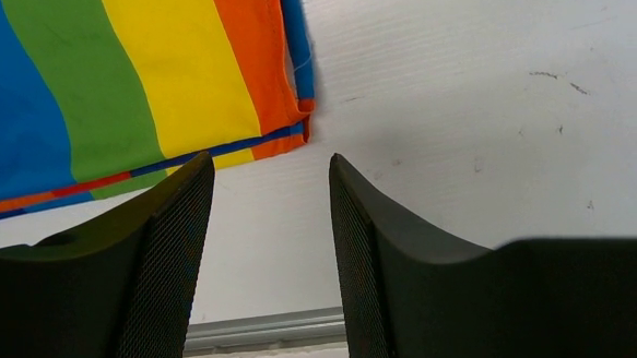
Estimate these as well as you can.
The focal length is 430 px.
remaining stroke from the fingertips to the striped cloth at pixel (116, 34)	5.3 in.
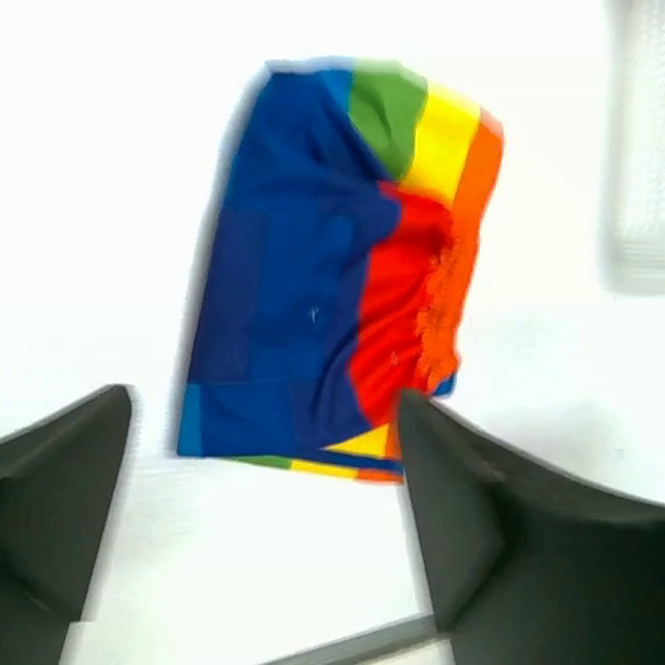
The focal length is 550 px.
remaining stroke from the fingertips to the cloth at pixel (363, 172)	11.4 in.
